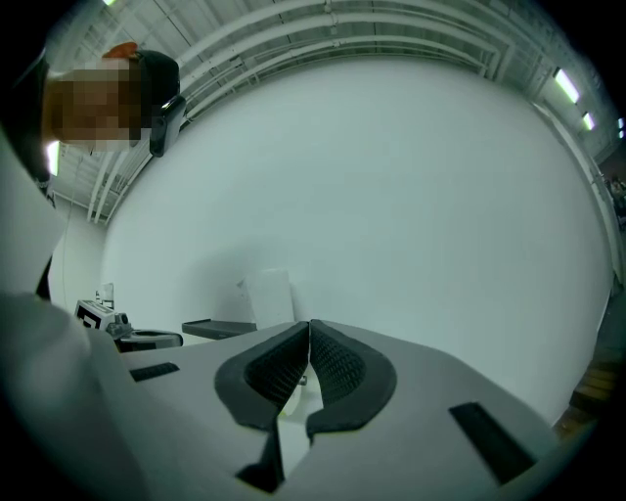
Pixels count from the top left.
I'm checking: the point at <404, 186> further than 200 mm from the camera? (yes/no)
Yes.
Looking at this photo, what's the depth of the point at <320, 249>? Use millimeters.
309 mm.
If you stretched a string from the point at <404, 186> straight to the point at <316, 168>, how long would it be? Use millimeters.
224 mm.
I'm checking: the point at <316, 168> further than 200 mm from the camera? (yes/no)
Yes.
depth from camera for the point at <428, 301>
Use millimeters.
231 mm.
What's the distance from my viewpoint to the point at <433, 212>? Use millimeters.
266 mm.
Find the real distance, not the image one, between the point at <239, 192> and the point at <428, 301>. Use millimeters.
554 mm.
